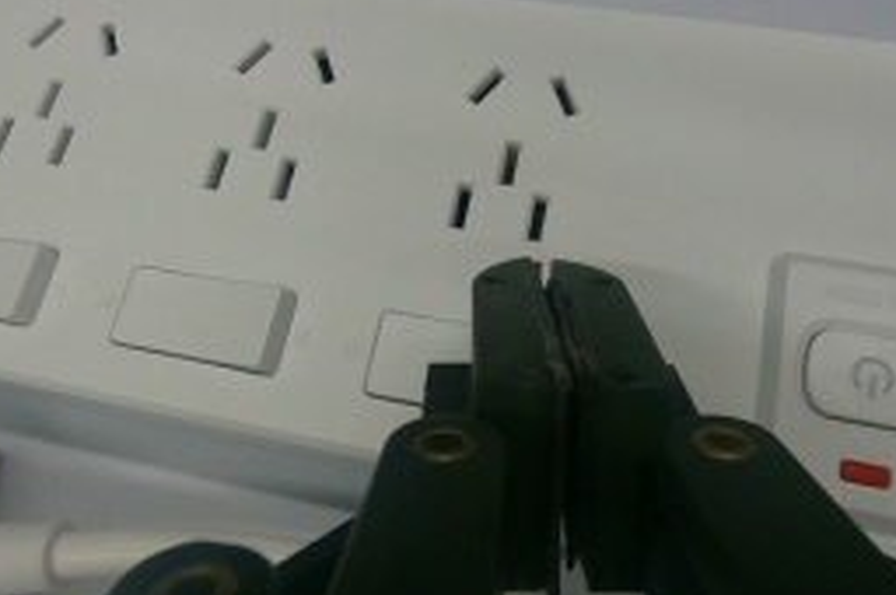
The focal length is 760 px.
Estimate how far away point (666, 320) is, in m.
0.115
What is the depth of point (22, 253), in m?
0.129
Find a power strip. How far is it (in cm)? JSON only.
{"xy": [159, 183], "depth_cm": 13.3}
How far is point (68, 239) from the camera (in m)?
0.131
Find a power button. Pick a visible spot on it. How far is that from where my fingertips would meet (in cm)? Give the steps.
Where the fingertips would meet: at (534, 323), depth: about 11.2 cm
Power button: at (869, 369), depth: about 10.9 cm
Forward = object depth - fingertip depth = 10.9 - 11.2 = -0.3 cm
Right of the fingertips: about 4.8 cm
Down from the fingertips: about 0.6 cm
Total distance = sqrt(forward^2 + right^2 + down^2) = sqrt((-0.3)^2 + 4.8^2 + 0.6^2) = 4.8 cm
